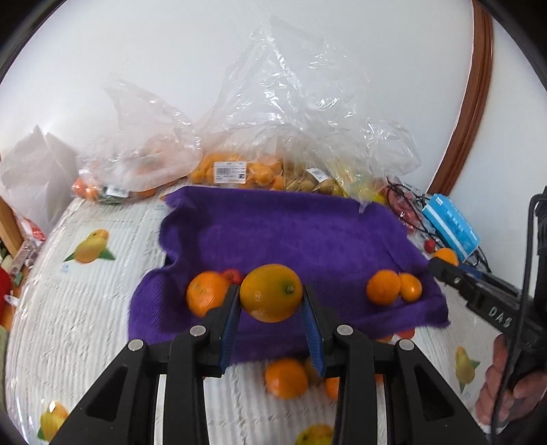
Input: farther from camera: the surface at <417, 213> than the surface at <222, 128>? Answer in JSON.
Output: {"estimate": true}
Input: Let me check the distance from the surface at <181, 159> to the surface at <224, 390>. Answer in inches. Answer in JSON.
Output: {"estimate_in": 9.8}
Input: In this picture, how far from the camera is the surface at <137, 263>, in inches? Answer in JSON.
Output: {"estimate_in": 8.2}
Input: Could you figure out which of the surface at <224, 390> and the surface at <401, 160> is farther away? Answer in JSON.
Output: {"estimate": "surface at <401, 160>"}
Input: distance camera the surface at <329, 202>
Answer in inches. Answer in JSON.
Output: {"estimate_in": 12.6}
